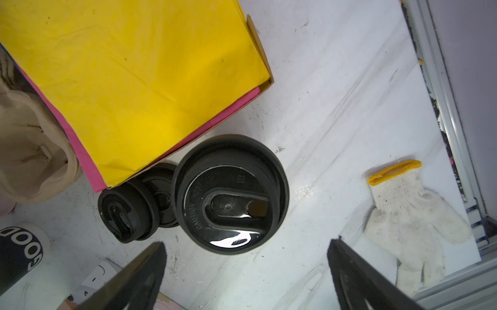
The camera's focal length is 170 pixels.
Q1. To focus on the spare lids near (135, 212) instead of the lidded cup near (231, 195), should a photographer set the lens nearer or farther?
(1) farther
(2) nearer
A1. (1) farther

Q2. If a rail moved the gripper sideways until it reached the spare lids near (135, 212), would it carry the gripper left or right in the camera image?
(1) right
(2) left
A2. (2) left

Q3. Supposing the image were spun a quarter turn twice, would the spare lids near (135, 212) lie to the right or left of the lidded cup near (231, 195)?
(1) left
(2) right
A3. (2) right

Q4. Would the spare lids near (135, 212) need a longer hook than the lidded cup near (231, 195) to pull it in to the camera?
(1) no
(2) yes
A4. (2) yes

